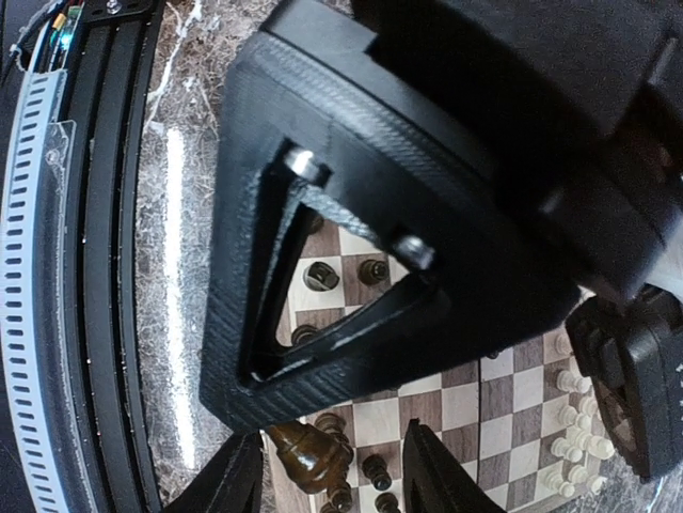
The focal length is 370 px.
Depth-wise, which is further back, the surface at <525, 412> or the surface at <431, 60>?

It would be the surface at <525, 412>.

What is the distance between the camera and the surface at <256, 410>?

Around 7.5 centimeters.

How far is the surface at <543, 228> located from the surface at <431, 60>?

Just about 2.3 centimeters.

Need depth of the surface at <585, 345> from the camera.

Looks like 7.6 centimeters.

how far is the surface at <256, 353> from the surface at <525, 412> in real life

24.0 centimeters

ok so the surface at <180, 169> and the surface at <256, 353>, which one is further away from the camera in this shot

It would be the surface at <180, 169>.

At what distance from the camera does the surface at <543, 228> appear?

Close to 3.5 centimeters.

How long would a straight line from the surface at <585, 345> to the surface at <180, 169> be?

My estimate is 24.6 centimeters.

